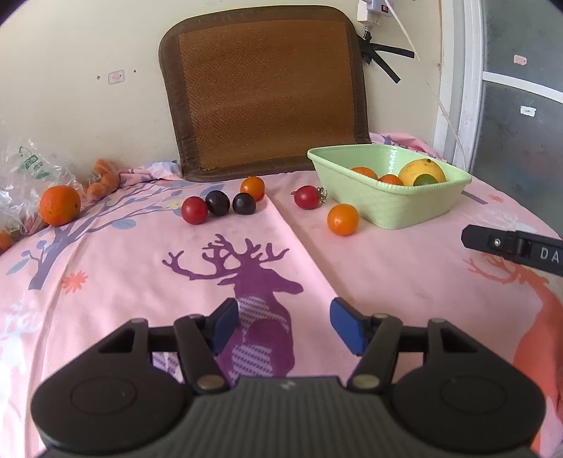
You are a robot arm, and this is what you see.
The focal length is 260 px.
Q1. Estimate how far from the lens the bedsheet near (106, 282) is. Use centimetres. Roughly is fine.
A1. 19 cm

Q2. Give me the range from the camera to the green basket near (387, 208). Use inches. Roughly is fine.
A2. 9 in

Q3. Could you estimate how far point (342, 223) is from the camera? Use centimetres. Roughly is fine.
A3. 24 cm

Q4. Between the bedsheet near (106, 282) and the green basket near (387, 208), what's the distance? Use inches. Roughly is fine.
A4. 11 in

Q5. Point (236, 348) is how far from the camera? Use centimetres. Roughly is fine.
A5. 15 cm

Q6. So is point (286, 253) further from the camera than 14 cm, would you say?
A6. Yes

